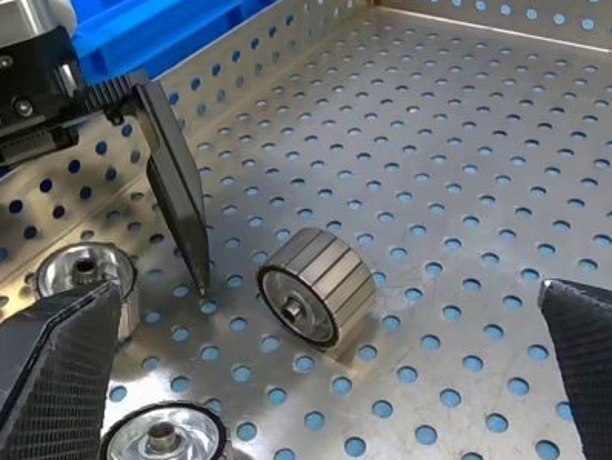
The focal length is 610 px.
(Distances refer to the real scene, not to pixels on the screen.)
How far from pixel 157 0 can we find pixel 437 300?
209 mm

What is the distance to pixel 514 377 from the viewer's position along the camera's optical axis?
7.73 inches

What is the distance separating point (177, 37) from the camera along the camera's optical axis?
1.042 feet

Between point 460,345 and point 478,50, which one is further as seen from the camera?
point 478,50

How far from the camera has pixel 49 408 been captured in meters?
0.068

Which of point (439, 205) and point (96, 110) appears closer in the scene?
point (96, 110)

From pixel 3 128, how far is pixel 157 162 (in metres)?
0.051

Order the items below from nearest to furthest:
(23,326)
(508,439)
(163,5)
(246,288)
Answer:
(23,326), (508,439), (246,288), (163,5)

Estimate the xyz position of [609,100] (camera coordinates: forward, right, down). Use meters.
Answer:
(0.300, 0.145, -0.061)

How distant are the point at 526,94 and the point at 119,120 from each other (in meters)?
0.200

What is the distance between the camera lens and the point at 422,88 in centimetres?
32.6

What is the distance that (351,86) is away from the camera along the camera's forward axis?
33.6 cm

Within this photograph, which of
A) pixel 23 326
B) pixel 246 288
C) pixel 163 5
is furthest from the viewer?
pixel 163 5

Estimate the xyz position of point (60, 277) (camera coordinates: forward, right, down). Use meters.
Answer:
(0.214, -0.089, 0.018)

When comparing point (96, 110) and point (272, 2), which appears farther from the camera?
point (272, 2)

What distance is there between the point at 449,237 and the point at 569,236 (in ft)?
0.144

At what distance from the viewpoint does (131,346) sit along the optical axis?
21.6 cm

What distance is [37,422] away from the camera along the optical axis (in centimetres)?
6.5

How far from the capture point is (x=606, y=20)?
0.334m

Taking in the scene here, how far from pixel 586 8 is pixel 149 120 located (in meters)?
0.255

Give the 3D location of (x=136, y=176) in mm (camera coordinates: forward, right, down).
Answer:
(293, -84, -26)

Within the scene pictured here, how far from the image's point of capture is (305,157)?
0.292m

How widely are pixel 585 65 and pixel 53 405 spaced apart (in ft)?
1.079
